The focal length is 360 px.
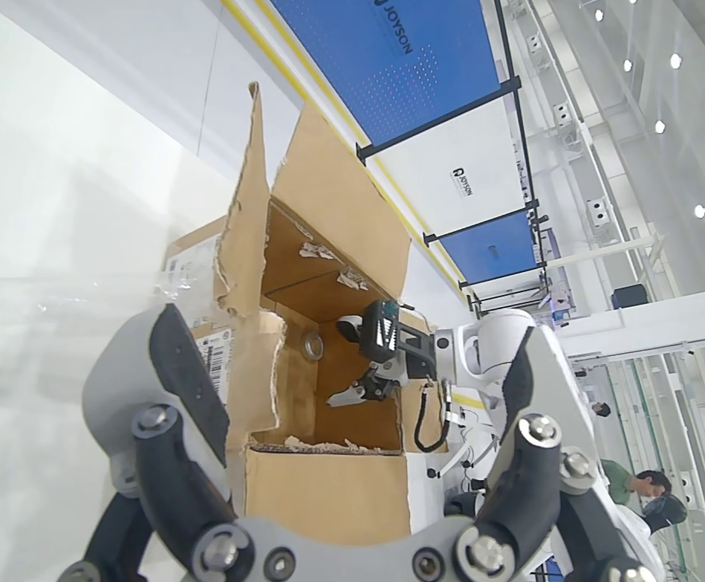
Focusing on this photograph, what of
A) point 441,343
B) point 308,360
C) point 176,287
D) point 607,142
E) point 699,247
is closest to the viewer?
point 176,287

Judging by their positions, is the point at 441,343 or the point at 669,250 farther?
the point at 669,250

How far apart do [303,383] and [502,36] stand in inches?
96.06

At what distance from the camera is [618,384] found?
18.111 ft

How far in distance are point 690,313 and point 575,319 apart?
4.510ft

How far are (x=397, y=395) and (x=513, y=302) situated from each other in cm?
522.9

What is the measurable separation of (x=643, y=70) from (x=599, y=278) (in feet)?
10.183

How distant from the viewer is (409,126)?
2638mm

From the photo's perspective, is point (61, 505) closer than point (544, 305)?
Yes

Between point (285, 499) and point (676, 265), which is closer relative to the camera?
point (285, 499)

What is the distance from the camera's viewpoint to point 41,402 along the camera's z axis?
27.8 cm

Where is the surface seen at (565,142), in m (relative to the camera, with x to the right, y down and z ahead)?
(3.116, -2.181, 5.215)

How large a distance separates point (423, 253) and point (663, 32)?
15.236ft

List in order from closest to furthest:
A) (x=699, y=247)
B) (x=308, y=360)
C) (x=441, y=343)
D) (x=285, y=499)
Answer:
(x=285, y=499)
(x=441, y=343)
(x=308, y=360)
(x=699, y=247)

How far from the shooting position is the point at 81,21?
105.5 centimetres

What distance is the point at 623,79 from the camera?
5.348 metres

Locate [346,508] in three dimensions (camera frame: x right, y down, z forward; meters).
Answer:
(-0.006, 0.209, 0.324)

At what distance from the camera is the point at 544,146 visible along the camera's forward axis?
5.276 m

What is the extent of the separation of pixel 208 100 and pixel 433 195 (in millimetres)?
2207

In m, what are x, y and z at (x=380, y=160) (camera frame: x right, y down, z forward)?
(0.229, -1.053, 2.928)

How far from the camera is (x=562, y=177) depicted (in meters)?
5.282

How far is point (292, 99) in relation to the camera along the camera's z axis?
208.6 cm

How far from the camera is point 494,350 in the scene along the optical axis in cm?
41.2
